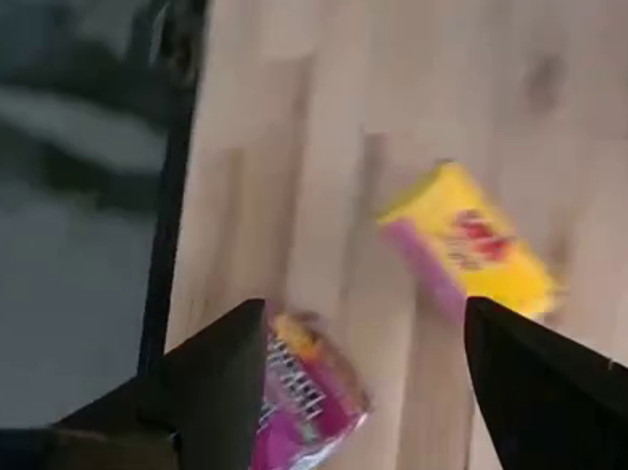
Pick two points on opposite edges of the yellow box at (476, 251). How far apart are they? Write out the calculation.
True size ≈ 4.3 cm
Edge pixels: (428, 290), (511, 224)
Size in pixels = √((511 − 428)² + (290 − 224)²) = 106 px
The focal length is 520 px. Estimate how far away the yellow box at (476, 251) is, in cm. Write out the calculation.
Depth = focal length × true size / size in pixels = 520 × 4.3 / 106 = 21.1 cm
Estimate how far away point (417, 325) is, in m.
0.337
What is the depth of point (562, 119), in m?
0.321
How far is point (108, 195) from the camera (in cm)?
44.3
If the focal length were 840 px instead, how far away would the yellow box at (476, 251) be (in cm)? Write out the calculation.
Depth = focal length × true size / size in pixels = 840 × 4.3 / 106 = 34.1 cm
